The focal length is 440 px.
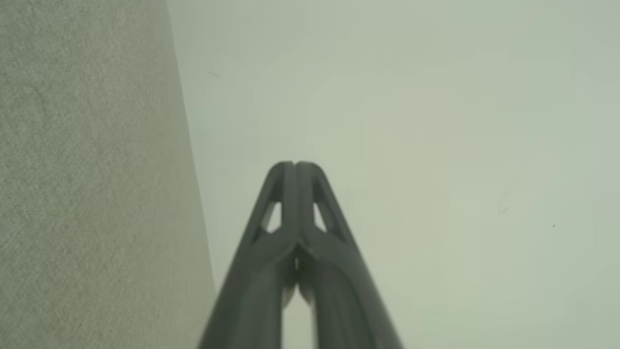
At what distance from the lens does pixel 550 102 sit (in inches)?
22.92

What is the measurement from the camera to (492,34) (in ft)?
1.800

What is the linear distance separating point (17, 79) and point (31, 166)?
1.65 inches

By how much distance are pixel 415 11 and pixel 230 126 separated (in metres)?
0.290

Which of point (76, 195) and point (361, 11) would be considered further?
point (361, 11)

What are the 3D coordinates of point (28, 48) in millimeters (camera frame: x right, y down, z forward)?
(-133, -60, 194)

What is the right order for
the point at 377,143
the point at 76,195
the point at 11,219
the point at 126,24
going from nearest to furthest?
the point at 11,219, the point at 76,195, the point at 126,24, the point at 377,143

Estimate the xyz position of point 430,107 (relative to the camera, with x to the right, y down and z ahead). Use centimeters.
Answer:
(16.0, -8.9, 58.8)

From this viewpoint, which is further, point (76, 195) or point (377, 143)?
point (377, 143)

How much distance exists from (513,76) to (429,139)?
0.428 ft

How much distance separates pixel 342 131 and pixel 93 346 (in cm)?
42.0

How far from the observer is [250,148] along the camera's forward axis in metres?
0.642

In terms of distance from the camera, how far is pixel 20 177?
0.192 m

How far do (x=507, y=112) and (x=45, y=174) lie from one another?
0.554 m

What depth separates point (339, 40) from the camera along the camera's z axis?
1.828 ft

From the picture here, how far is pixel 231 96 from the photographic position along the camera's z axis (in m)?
0.601

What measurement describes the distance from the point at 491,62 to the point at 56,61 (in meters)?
0.508

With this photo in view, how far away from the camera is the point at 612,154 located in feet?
2.011

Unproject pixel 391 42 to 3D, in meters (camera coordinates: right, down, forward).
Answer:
(0.103, -0.168, 0.557)

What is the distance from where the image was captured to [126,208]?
0.323 m

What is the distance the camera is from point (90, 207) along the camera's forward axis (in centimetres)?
26.3

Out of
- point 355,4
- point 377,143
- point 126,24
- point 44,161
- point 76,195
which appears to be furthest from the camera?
point 377,143

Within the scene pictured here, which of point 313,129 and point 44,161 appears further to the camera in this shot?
point 313,129
